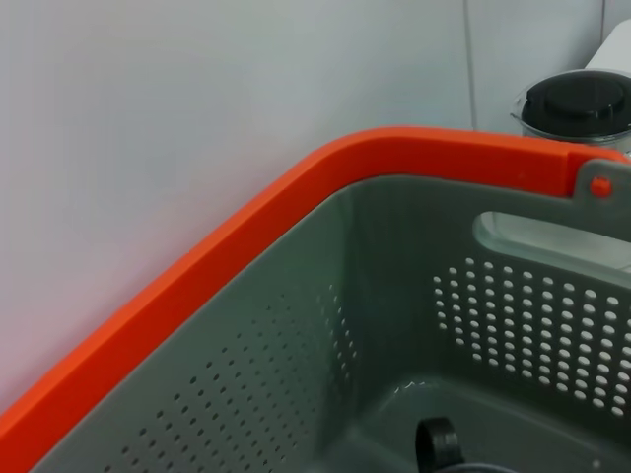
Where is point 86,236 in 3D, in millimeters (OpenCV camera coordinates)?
(-87, -1, 235)

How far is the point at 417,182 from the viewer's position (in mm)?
306

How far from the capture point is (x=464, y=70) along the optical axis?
0.45 meters

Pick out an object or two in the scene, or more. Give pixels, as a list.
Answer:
- glass pot (577, 99)

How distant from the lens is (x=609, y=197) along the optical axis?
0.25 m

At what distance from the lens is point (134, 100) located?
236mm

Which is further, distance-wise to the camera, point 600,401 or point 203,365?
point 600,401

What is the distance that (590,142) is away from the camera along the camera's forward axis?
0.39m

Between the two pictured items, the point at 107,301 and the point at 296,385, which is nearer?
the point at 107,301

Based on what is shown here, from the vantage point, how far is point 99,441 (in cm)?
25.1

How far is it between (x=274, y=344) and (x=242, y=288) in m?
0.05

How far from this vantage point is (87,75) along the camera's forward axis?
0.715 ft

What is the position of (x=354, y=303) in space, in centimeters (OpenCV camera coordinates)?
(2.7, 3.7, 35.4)

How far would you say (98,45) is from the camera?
21.8cm

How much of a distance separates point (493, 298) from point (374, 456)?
0.423 ft

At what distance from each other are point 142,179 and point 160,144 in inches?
0.66

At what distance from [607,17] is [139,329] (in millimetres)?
685

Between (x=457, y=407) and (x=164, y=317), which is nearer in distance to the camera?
(x=164, y=317)
